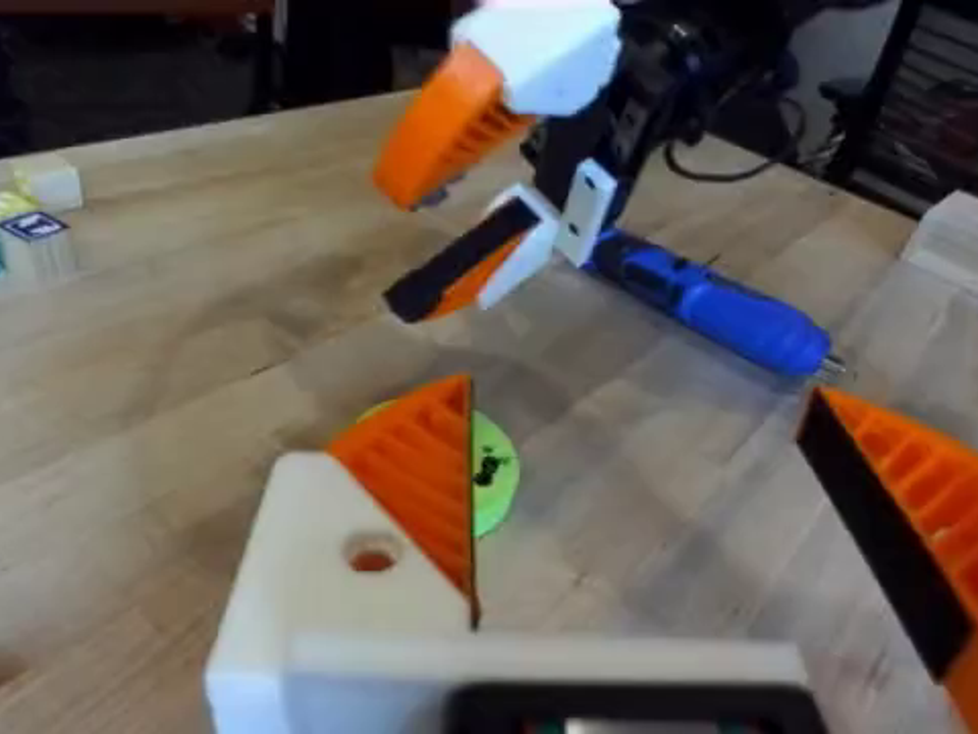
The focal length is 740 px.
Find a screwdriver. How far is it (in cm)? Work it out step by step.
Pixel: (744, 319)
Opposite edges: (706, 336), (733, 281)
Size in the image = sqrt((733 - 706)^2 + (336 - 281)^2) = 61 px
Actual size ≈ 4.3 cm
Depth = focal length * actual size / size in the image = 740 * 4.3 / 61 = 52.2 cm
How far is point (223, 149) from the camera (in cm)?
64.4
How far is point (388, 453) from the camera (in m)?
0.132
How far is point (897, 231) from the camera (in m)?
0.805
